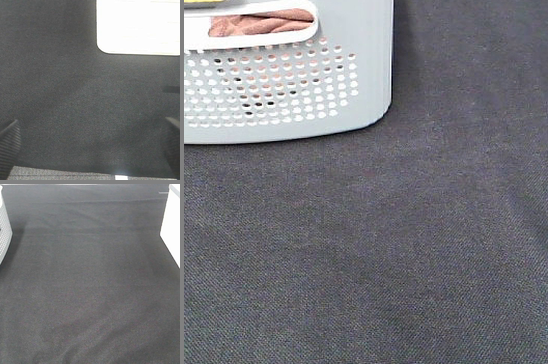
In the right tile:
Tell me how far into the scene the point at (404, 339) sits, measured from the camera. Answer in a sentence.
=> In camera coordinates, the point at (404, 339) has a depth of 34.1 cm.
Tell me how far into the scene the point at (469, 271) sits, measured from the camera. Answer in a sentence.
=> In camera coordinates, the point at (469, 271) has a depth of 36.3 cm.
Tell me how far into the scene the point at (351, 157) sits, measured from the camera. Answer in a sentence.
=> In camera coordinates, the point at (351, 157) has a depth of 42.8 cm.
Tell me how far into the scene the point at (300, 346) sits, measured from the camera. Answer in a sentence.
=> In camera coordinates, the point at (300, 346) has a depth of 34.3 cm.
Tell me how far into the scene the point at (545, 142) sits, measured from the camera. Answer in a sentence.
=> In camera coordinates, the point at (545, 142) has a depth of 42.3 cm.
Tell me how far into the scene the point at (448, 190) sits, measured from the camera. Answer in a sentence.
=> In camera coordinates, the point at (448, 190) has a depth of 40.2 cm.
